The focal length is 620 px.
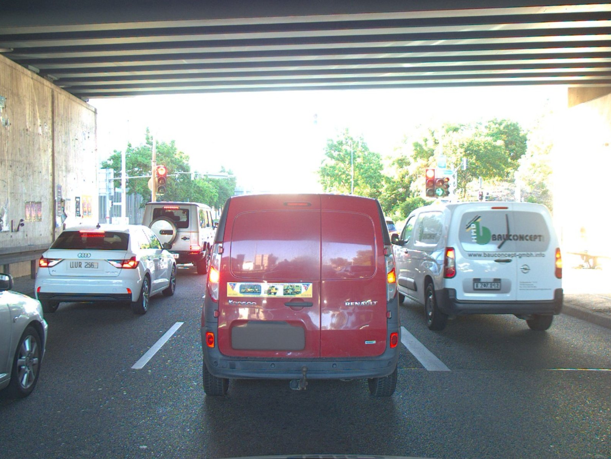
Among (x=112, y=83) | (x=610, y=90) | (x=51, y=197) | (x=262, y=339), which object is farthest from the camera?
(x=610, y=90)

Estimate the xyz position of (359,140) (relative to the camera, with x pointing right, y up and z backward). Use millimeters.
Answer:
(6386, 10068, -73281)

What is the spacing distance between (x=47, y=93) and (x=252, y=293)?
1310cm

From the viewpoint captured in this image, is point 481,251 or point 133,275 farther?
point 133,275

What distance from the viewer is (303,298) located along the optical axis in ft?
16.7

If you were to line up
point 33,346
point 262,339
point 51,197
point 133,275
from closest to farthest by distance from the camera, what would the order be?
1. point 262,339
2. point 33,346
3. point 133,275
4. point 51,197

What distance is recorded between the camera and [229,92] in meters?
19.0

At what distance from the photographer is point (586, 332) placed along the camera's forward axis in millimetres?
8913

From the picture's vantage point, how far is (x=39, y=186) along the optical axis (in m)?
15.3

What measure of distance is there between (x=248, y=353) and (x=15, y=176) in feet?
36.1

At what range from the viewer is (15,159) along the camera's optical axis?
1400cm

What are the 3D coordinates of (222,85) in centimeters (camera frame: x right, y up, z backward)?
(-245, 402, -1803)

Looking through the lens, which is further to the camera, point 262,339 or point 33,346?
point 33,346

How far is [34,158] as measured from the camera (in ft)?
49.3

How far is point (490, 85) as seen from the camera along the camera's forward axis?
18135 mm

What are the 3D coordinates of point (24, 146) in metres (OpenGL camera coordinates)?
(-6.61, 1.87, -14.49)

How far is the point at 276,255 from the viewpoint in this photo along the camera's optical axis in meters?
5.07

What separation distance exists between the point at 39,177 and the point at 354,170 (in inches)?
2380

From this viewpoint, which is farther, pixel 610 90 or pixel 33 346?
pixel 610 90

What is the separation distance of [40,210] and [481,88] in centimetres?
1280

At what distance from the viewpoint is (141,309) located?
9.95 meters

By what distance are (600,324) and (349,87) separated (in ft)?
36.6

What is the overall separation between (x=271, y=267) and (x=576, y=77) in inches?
589
